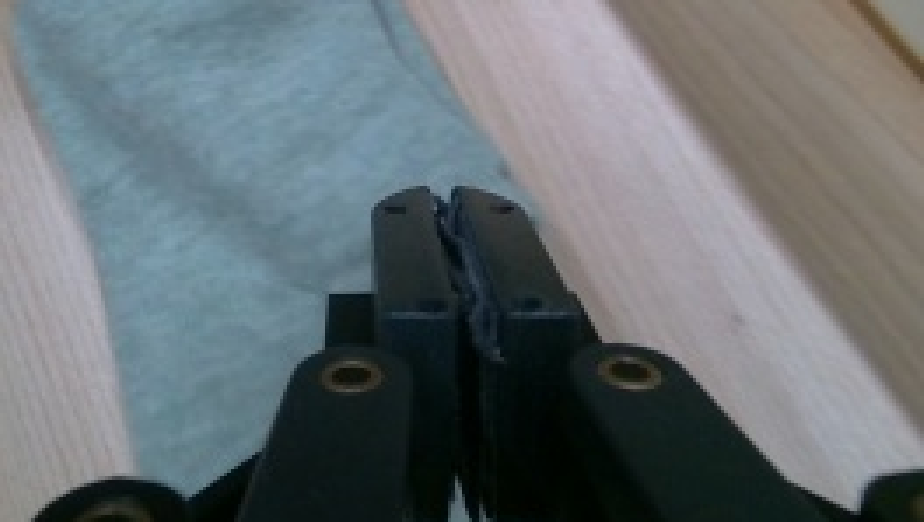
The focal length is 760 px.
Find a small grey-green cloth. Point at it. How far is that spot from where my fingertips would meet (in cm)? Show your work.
Where the fingertips would meet: pixel (436, 254), depth ~ 11.2 cm
Small grey-green cloth: pixel (239, 92), depth ~ 15.5 cm
Ahead = object depth - fingertip depth = 15.5 - 11.2 = 4.3 cm
Right of the fingertips ~ -3.7 cm
Down from the fingertips ~ -3.0 cm
Straight-line distance = sqrt(ahead**2 + right**2 + down**2) = sqrt(4.3**2 + (-3.7)**2 + (-3.0)**2) = 6.4 cm
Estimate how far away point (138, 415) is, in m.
0.14
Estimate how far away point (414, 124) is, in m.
0.15
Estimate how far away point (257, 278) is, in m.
0.15
